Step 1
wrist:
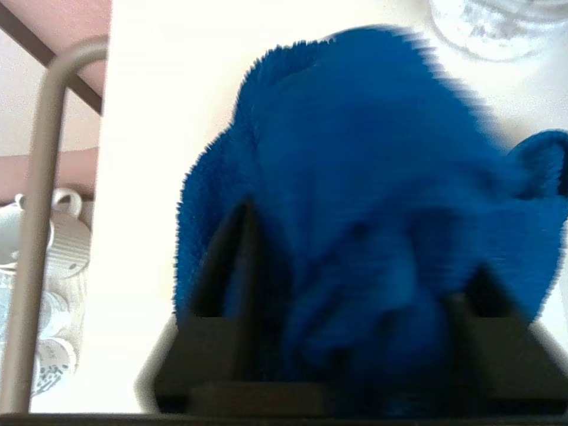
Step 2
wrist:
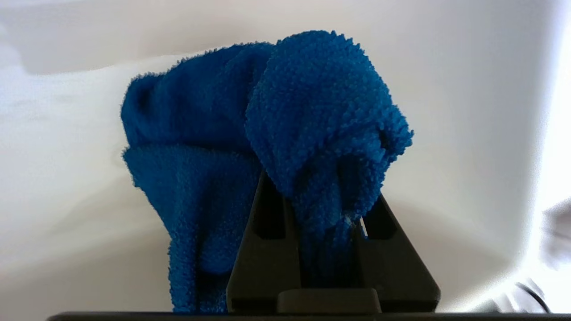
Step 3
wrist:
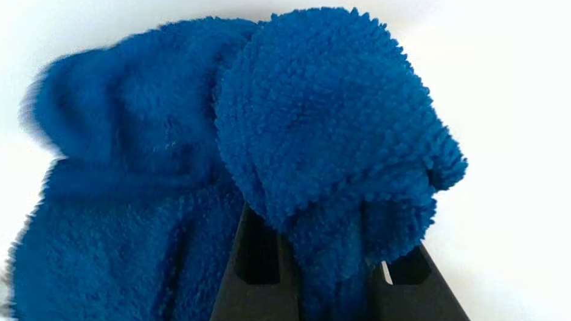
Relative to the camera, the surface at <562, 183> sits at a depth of 16.8cm.
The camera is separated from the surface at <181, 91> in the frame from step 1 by 18.6cm.
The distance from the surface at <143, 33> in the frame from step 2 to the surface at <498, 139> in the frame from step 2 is 28.9cm.
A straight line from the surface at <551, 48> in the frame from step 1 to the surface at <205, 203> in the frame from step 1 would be 17.0cm long.
